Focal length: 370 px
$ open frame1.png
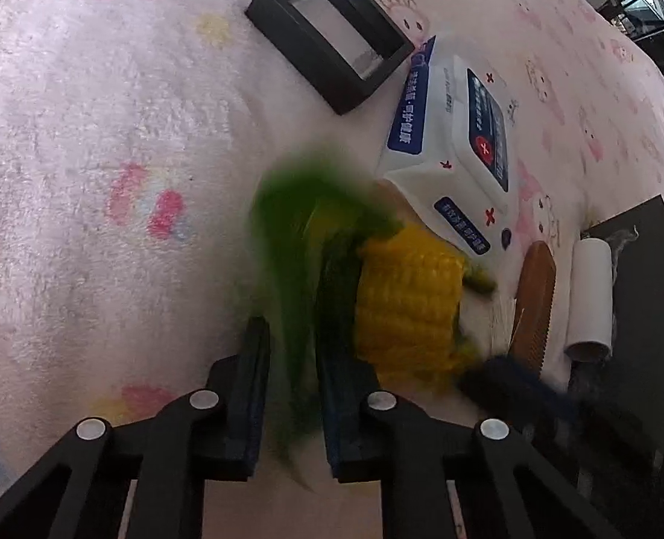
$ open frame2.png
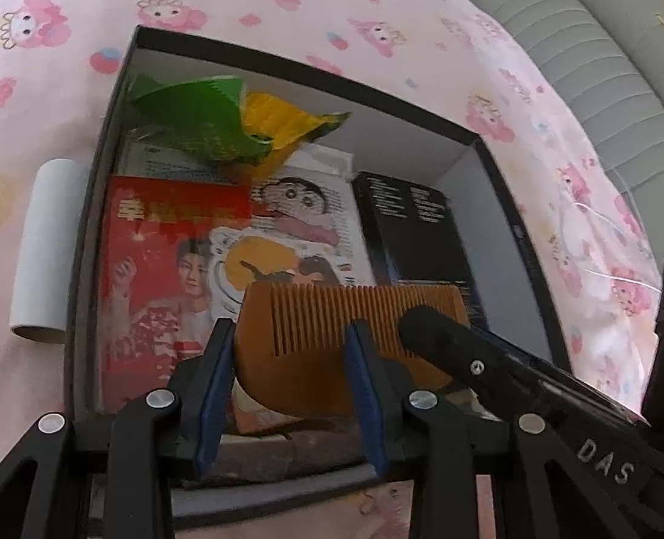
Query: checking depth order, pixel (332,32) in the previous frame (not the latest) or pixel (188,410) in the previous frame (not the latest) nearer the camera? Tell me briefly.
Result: Pixel (188,410) in the previous frame (not the latest) is nearer.
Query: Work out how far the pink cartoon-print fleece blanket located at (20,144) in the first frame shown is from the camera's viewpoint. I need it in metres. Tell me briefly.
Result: 0.079 meters from the camera.
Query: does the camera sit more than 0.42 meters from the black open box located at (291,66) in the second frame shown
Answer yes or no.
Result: no
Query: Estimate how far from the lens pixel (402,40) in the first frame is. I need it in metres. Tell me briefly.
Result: Estimated at 0.164 meters.
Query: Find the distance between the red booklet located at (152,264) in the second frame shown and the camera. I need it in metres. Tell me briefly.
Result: That's 0.176 meters.
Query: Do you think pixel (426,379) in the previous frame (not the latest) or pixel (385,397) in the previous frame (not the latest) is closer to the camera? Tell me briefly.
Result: The nearer one is pixel (385,397) in the previous frame (not the latest).
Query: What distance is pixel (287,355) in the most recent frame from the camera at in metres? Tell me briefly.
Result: Somewhere near 0.112 meters.
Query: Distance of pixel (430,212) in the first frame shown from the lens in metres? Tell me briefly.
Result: It's about 0.150 meters away.
